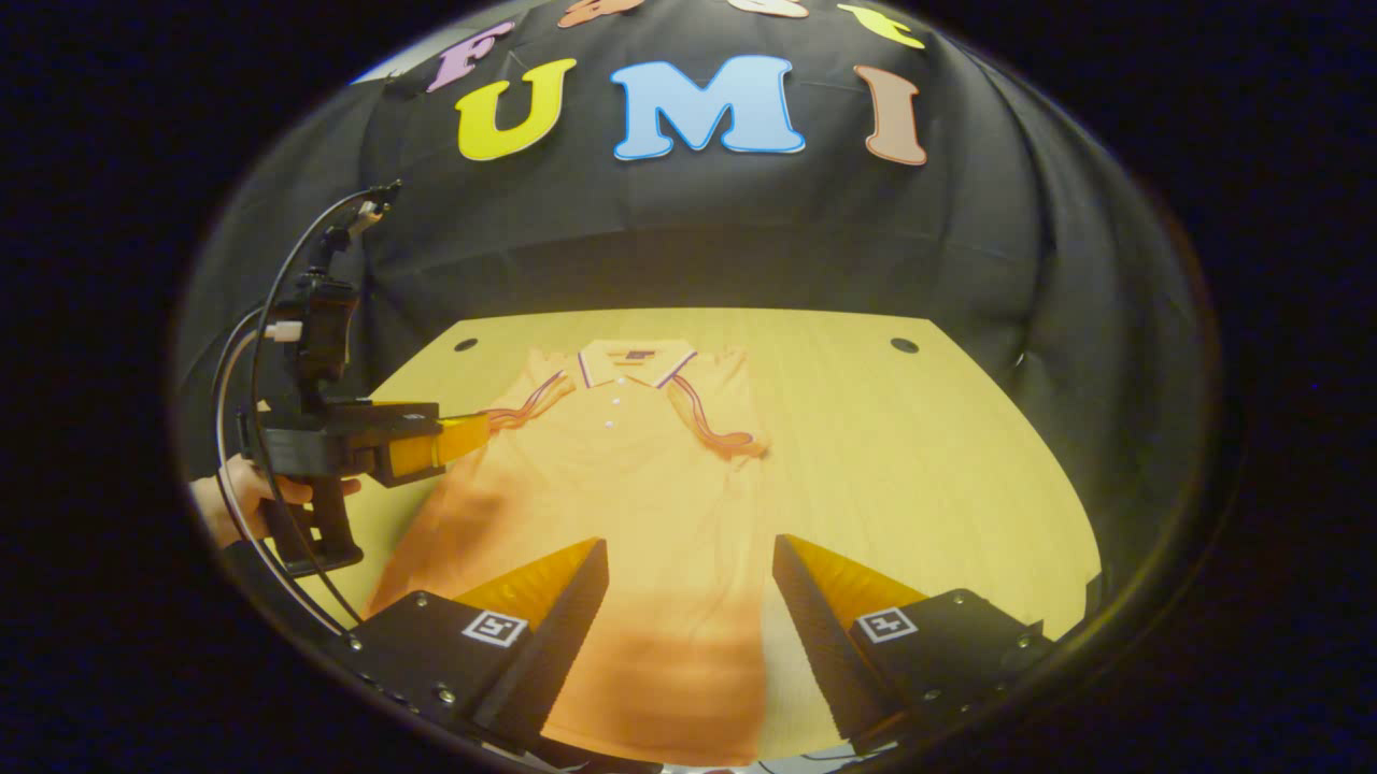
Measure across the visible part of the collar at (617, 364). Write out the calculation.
Actual span ~ 15.9 cm
Opposite edges: (579, 364), (684, 364)
Span in pixels = 684 - 579 = 105 px
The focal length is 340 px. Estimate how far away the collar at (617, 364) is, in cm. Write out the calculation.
Distance from the camera = focal length * actual span / span in pixels = 340 * 15.9 / 105 = 51.5 cm
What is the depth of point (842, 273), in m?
0.609
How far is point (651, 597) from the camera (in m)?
0.225
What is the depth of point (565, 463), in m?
0.343
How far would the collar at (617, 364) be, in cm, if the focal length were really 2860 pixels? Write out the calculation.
Distance from the camera = focal length * actual span / span in pixels = 2860 * 15.9 / 105 = 433.1 cm
